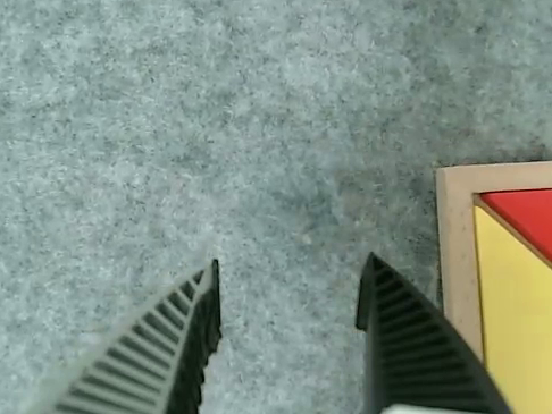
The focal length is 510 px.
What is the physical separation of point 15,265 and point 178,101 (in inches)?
3.29

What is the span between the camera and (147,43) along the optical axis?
0.19m

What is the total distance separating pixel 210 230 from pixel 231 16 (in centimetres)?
8.0

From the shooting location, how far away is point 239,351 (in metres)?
0.19

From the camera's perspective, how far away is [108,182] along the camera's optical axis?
0.19 m

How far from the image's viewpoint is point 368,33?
7.59 inches

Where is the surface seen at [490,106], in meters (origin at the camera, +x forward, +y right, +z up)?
(0.194, 0.081, 0.038)

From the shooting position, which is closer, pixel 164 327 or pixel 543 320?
pixel 164 327

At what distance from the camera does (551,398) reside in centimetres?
18.2

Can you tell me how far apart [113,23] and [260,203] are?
0.279 feet

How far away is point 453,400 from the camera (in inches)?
3.28

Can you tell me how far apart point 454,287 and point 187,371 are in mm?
118

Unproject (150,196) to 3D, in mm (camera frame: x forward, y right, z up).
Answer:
(187, -46, 4)

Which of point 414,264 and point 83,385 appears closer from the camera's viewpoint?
point 83,385

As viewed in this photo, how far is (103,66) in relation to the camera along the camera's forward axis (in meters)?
0.19

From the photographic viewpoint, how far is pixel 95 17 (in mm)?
188

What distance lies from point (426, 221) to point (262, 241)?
61mm

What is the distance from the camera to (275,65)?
7.50 inches

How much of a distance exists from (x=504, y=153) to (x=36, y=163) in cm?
17.2

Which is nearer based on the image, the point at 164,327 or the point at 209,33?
the point at 164,327

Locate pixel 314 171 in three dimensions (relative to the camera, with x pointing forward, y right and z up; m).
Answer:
(0.190, 0.014, 0.013)
